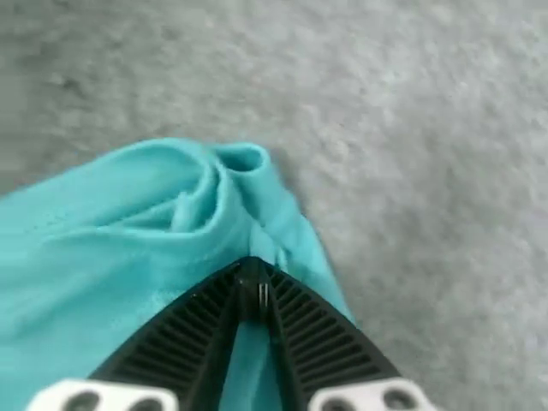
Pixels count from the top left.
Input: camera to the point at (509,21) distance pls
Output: 14.7 centimetres
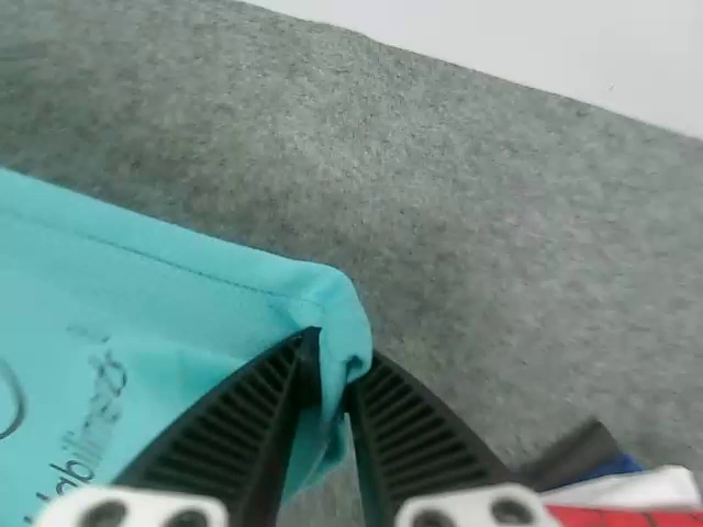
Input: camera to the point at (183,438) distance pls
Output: 8.8 centimetres
